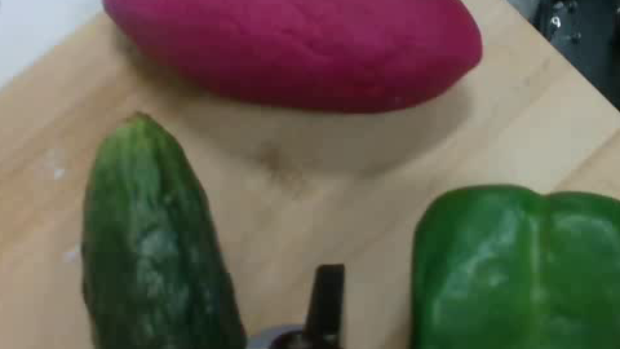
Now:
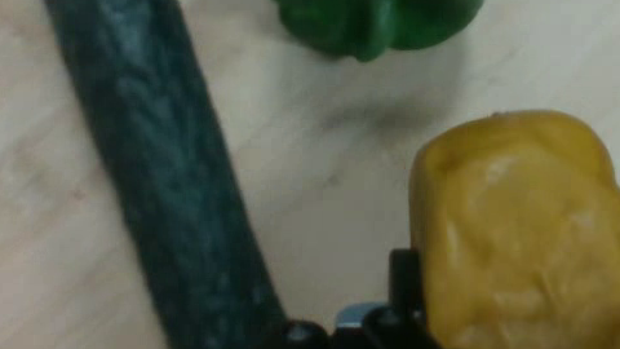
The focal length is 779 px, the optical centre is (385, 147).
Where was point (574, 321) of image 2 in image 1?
out of view
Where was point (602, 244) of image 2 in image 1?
out of view
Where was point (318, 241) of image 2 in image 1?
out of view
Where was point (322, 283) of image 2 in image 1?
out of view
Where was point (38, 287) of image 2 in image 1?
out of view
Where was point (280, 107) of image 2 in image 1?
out of view
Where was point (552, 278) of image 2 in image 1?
out of view
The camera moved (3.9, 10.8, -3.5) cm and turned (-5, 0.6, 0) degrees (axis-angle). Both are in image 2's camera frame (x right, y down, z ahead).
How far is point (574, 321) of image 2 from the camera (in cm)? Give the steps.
In image 1: out of view, so can't triangulate
Estimated depth ≈ 14.7 cm
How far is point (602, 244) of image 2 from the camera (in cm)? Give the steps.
In image 1: out of view, so can't triangulate
Estimated depth ≈ 15.2 cm
